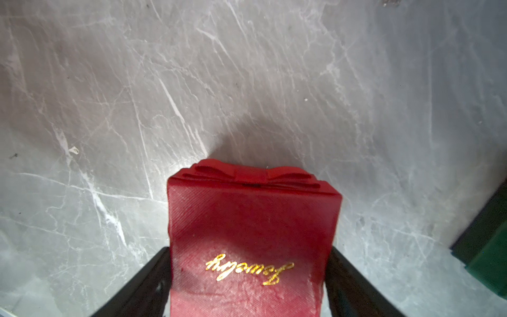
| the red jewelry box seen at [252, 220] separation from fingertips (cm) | 2.1 |
